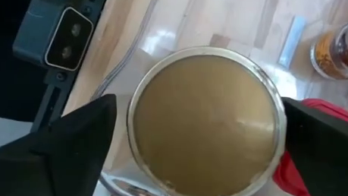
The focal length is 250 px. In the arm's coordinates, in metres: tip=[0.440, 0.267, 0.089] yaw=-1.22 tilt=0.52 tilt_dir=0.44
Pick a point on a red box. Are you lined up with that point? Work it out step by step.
Red box: at (289, 173)
Spot straight below the gripper: (199, 106)
Offset right in the image: about 0.041 m
Offset up in the image: about -0.031 m
Image right, in the arm's axes = (cos(yaw), sin(yaw)) = (cos(-1.22), sin(-1.22)) = (0.344, -0.939)
Image up, in the arm's axes = (-sin(yaw), cos(yaw)) = (0.939, 0.344)
Move = offset right * image right + offset up * image up = 0.041 * (0.344, -0.939) + (-0.031) * (0.939, 0.344) = (-0.015, -0.049) m
New position = tip + move = (0.440, 0.267) + (-0.015, -0.049) = (0.425, 0.218) m
Length of the move = sqrt((-0.015)^2 + (-0.049)^2) = 0.051 m
Lined up (within 0.02 m)? 0.051 >= 0.02, so no
